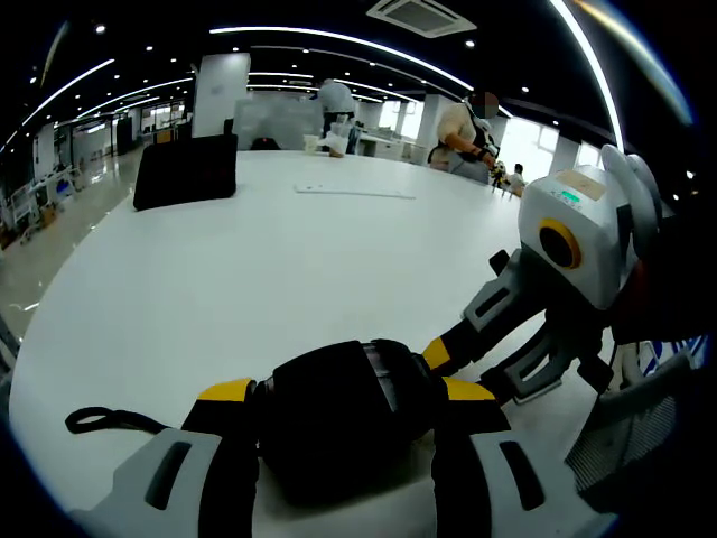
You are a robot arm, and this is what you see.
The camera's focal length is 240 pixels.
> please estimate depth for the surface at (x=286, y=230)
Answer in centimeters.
About 33.8 cm.
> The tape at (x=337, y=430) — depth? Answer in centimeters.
Roughly 6.6 cm from the viewpoint.
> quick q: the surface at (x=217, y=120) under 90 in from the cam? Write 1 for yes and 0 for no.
0
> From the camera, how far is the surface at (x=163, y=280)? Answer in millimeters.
205 mm or so.
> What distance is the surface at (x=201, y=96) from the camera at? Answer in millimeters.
The surface at (x=201, y=96) sits about 2736 mm away.
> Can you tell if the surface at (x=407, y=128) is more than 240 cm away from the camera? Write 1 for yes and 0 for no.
1
